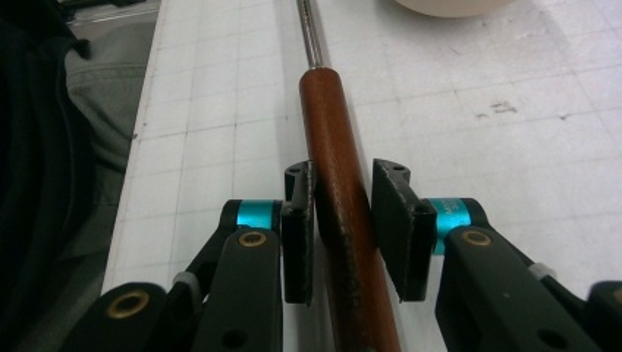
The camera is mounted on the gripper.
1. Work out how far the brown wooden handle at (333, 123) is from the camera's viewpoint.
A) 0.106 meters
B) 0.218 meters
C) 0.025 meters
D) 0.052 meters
A
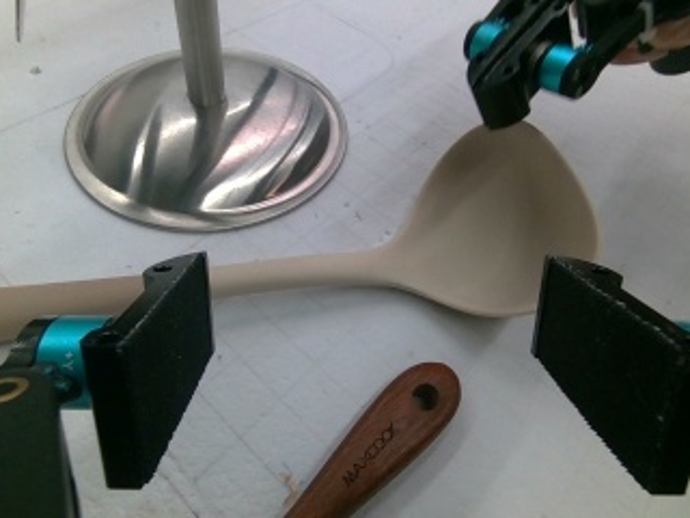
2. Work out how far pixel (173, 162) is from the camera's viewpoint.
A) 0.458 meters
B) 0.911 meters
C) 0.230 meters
C
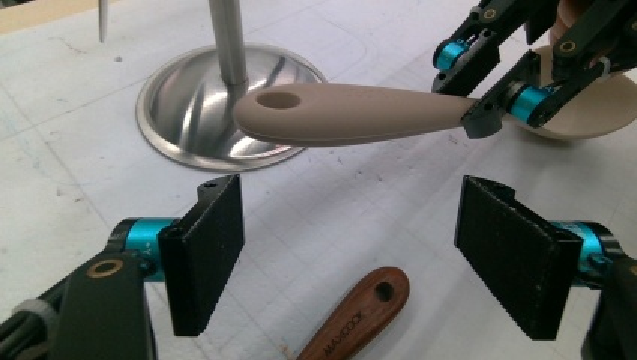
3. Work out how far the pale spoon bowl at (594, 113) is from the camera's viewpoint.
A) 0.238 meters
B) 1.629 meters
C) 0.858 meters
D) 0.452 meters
A
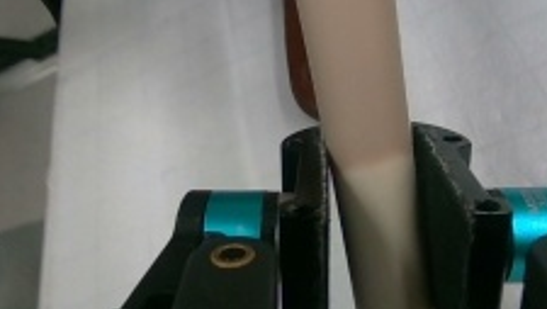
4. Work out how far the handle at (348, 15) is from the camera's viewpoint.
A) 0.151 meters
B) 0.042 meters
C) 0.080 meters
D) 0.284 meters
C
